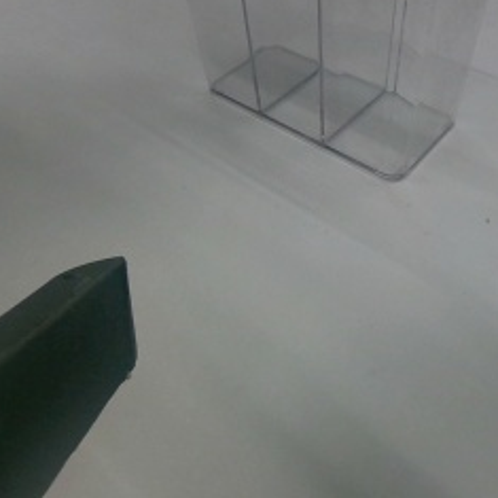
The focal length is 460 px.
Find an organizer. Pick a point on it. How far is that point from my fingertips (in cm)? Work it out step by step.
Where the fingertips would meet: at (349, 270), depth ≈ 11.2 cm
Organizer: at (340, 60), depth ≈ 18.2 cm
Ahead = object depth − fingertip depth = 18.2 − 11.2 = 7.0 cm
Right of the fingertips ≈ 0.2 cm
Down from the fingertips ≈ -7.9 cm
Straight-line distance = √(ahead² + right² + down²) = √(7.0² + 0.2² + (-7.9)²) = 10.6 cm
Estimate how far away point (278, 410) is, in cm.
15.0
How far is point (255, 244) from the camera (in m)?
0.192
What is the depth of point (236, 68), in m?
0.231
